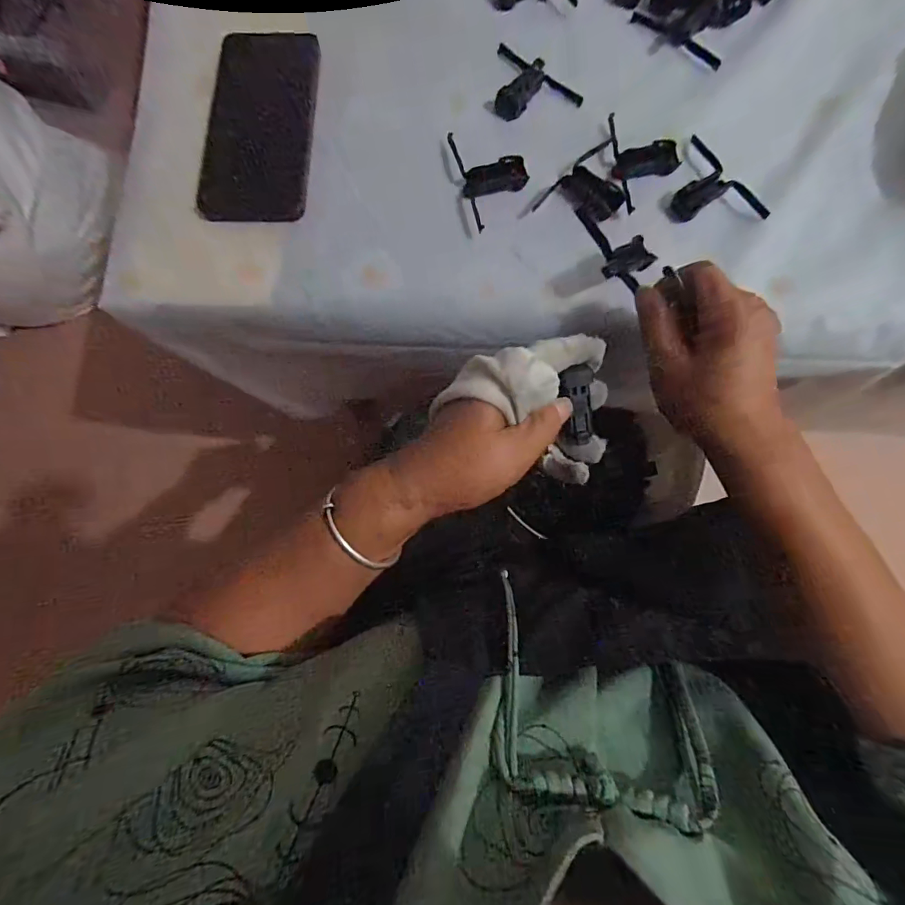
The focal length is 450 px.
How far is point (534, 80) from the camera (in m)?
0.35
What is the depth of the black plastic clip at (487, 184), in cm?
34.2
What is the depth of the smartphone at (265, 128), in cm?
35.5
